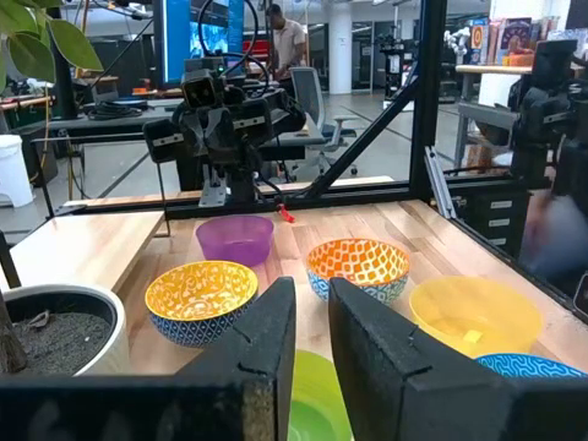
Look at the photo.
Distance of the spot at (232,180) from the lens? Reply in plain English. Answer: The depth of the spot at (232,180) is 76.9 cm.
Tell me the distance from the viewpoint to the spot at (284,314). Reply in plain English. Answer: Measured from the camera, the spot at (284,314) is 8.0 cm away.
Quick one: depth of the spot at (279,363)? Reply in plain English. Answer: The spot at (279,363) is at a depth of 6.3 cm.
